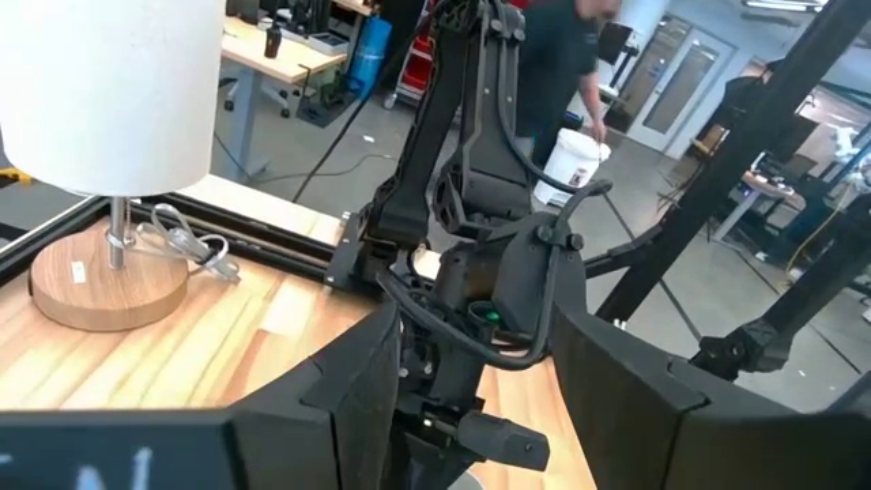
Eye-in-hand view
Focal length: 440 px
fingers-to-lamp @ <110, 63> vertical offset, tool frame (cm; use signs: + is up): 7
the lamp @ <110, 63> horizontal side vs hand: left
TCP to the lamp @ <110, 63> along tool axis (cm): 25
